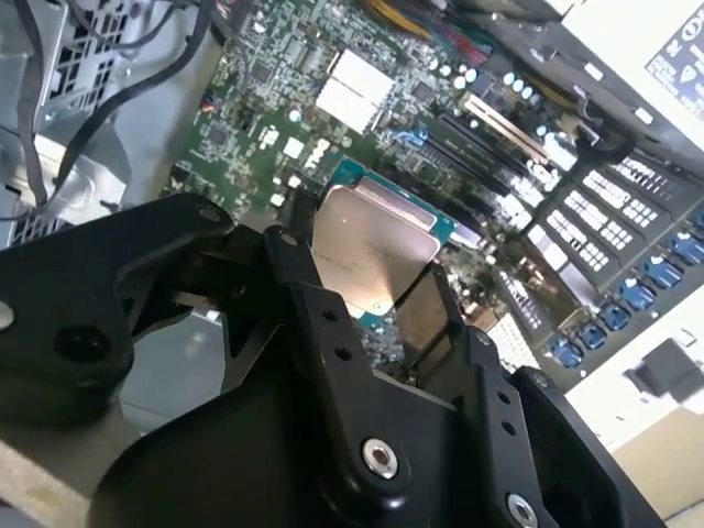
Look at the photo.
Estimate depth: pixel [108, 53].
a: 11.6 in
b: 7.6 in
Answer: a
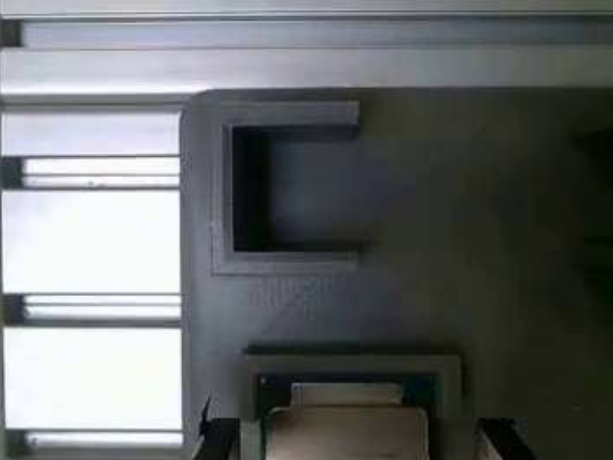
Estimate depth: pixel [227, 62].
a: 12.9 in
b: 4.6 in
c: 7.7 in
Answer: c
